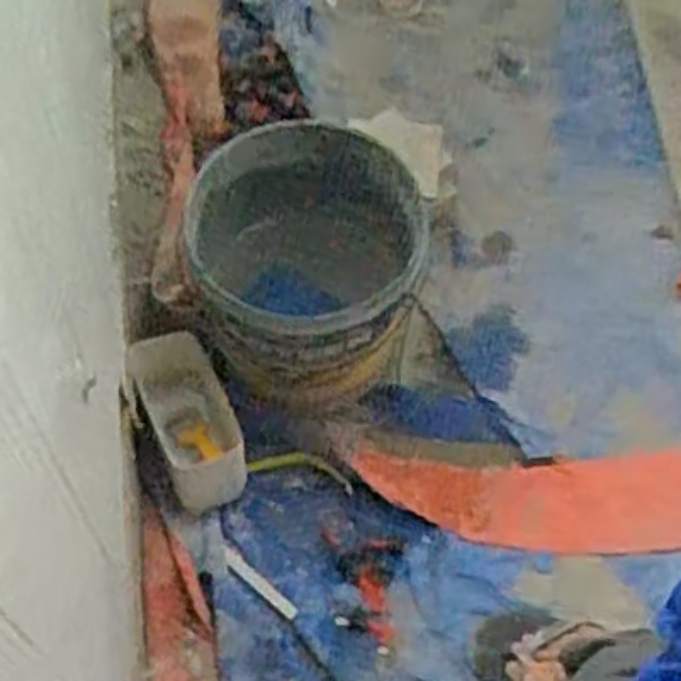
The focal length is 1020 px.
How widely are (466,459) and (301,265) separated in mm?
392

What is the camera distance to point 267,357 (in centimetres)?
145.2

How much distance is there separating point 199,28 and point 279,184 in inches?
21.53

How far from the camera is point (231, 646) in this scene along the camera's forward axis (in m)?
1.353

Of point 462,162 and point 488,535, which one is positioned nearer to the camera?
point 488,535

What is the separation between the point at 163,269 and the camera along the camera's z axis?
1633 mm

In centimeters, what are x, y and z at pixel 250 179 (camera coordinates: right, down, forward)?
(-12.5, -22.2, 141.6)

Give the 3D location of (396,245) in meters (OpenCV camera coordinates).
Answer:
(0.083, -0.141, 1.534)

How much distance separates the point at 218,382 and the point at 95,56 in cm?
46.5

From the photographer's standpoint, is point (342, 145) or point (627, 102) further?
point (627, 102)

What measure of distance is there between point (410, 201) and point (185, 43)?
24.29 inches

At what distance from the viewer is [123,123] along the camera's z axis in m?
1.703

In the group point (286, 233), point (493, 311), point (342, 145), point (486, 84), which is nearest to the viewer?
point (342, 145)

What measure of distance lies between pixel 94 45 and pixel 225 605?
2.540ft

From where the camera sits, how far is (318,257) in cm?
154.4

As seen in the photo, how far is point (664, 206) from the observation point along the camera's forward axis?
1.791 meters

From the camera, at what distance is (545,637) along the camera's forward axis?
4.480 ft

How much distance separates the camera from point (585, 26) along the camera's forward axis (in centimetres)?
194.6

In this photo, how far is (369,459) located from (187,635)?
375 mm

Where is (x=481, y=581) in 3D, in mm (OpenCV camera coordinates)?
(199, 340, 1424)

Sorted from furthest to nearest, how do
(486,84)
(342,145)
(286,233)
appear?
1. (486,84)
2. (286,233)
3. (342,145)

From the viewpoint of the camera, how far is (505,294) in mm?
1703

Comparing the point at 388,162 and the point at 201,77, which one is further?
the point at 201,77
